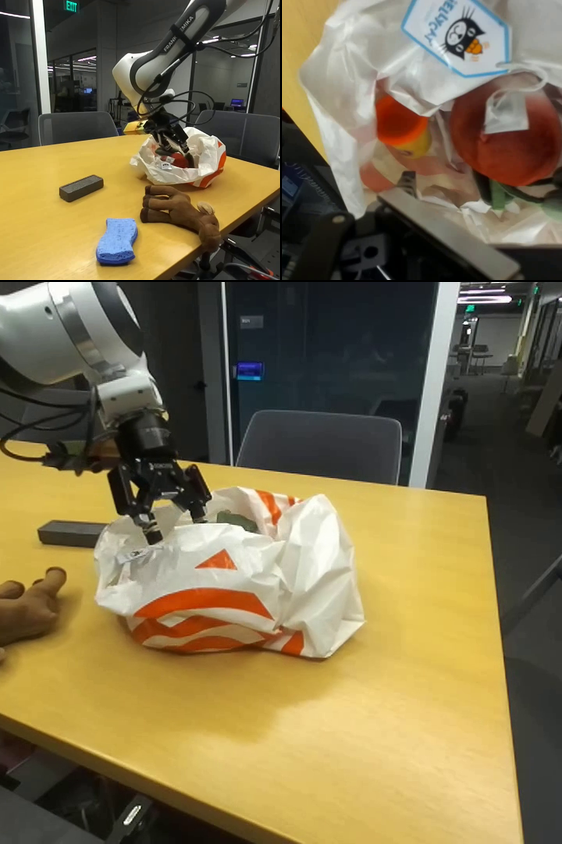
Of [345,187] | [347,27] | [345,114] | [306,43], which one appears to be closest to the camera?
[347,27]

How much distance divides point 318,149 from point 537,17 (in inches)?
13.31

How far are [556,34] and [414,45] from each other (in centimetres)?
6.6

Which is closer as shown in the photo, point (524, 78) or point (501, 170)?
point (524, 78)

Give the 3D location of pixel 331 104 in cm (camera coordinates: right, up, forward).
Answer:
(-5.8, 2.3, 18.9)

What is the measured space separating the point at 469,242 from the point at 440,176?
155mm

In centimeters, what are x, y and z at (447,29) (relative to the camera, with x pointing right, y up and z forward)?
(1.1, 4.7, 12.1)

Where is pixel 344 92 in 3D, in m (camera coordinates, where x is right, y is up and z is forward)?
(-0.049, 0.030, 0.184)

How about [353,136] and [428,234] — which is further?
[353,136]

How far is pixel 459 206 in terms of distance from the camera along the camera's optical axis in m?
0.23

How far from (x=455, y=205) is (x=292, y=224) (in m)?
3.59

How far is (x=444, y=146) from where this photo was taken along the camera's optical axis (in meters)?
0.25

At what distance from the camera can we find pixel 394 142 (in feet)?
0.70

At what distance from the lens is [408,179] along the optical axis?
0.14 metres

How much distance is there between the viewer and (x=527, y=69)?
0.416 ft

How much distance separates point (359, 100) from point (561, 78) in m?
0.12

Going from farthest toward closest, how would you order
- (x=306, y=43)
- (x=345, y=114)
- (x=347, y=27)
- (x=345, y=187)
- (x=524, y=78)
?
(x=306, y=43), (x=345, y=187), (x=345, y=114), (x=347, y=27), (x=524, y=78)

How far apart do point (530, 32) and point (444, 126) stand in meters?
0.14

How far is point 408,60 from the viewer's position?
0.16 metres

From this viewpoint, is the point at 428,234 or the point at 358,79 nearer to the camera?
the point at 428,234

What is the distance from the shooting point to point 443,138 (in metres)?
0.25

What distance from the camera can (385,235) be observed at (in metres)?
0.11

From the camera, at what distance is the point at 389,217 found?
0.11 m
